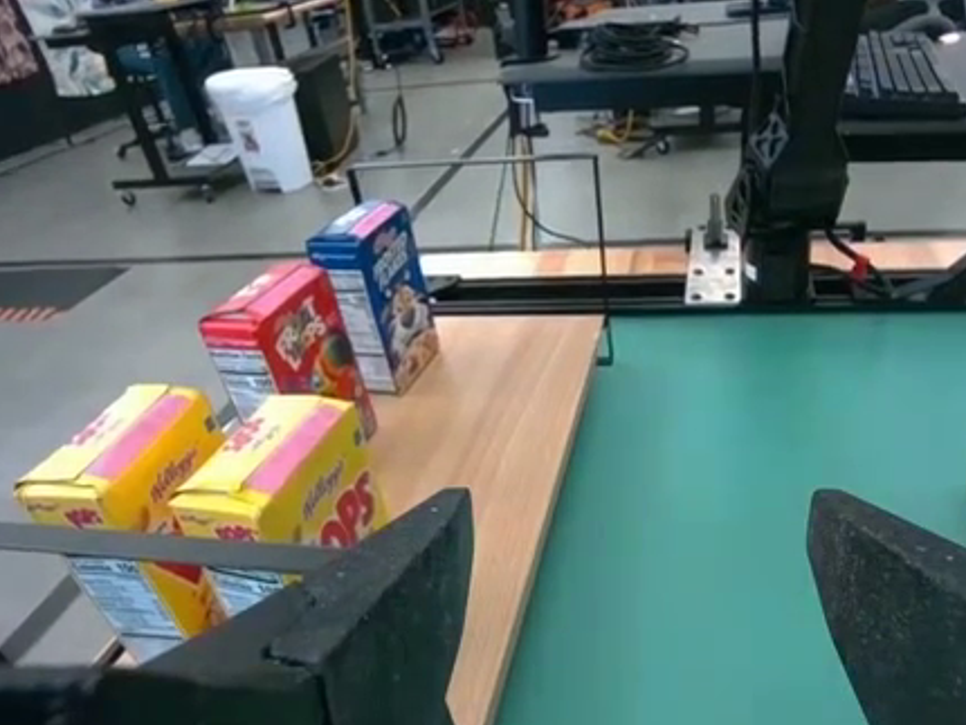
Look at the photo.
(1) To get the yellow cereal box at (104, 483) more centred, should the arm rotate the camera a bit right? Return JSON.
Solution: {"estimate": "no"}
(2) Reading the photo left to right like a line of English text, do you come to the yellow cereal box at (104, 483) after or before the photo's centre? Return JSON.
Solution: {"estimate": "before"}
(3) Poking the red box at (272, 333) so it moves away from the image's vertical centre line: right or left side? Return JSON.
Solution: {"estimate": "right"}
